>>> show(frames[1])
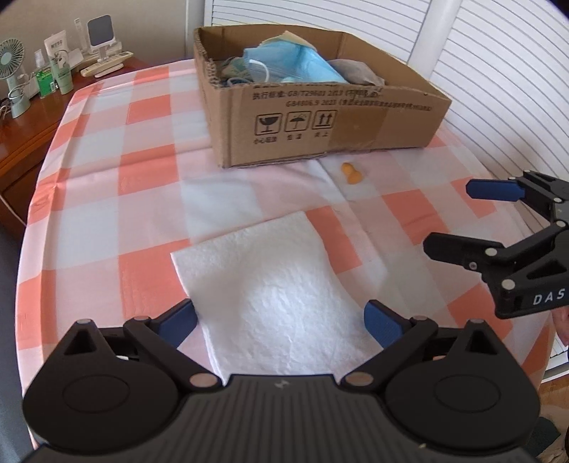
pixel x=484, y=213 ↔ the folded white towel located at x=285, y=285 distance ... 25.3 centimeters.
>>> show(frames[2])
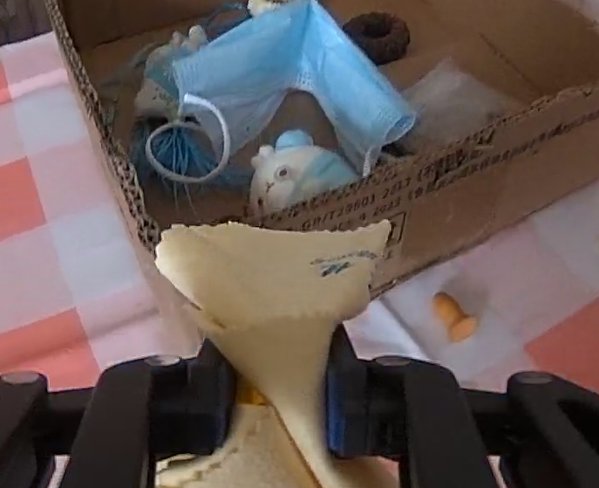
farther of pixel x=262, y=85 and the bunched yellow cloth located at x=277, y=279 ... Pixel x=262, y=85.
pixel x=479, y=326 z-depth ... 28.5 centimeters.
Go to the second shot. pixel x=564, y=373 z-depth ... 26.8 centimeters.
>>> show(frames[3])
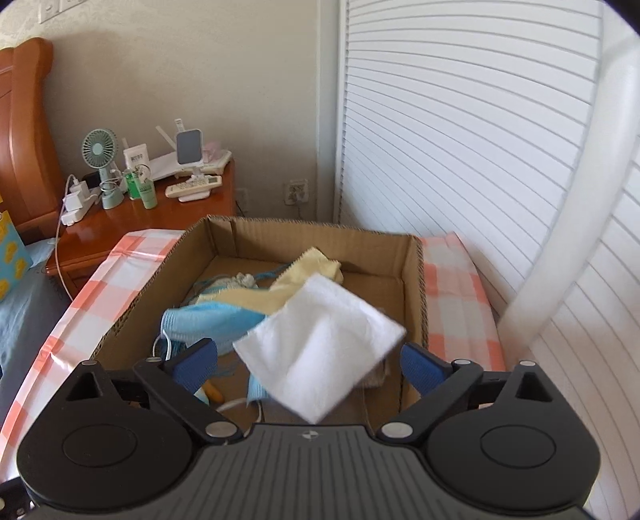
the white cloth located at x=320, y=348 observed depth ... 22.5 centimeters.
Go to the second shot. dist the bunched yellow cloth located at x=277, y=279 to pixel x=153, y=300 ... 15.7 centimeters.
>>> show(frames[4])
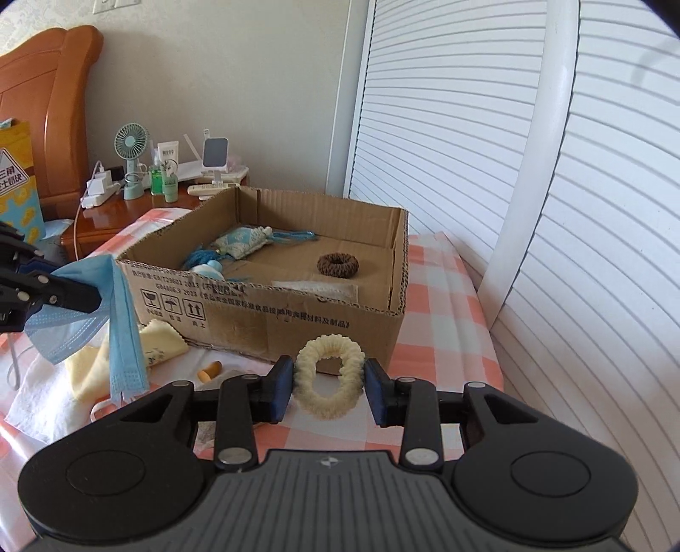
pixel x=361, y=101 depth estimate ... 87.0 centimeters.
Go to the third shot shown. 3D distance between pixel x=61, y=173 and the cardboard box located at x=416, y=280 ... 95.6 centimeters.
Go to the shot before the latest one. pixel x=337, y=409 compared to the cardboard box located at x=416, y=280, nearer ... Pixel x=337, y=409.
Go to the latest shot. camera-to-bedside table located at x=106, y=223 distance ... 60.3 centimeters.
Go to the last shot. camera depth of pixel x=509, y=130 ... 35.0 centimeters.
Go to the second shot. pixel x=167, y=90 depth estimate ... 33.1 centimeters.
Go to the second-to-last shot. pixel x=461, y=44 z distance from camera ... 28.2 centimeters.
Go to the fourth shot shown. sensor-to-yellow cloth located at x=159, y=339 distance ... 26.1 centimeters.
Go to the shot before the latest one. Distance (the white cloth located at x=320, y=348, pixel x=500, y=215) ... 29.0 centimeters.
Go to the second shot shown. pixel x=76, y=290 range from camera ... 29.3 centimeters.
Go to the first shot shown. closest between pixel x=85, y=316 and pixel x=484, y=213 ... Pixel x=85, y=316.
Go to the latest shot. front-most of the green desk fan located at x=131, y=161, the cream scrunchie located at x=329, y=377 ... The cream scrunchie.
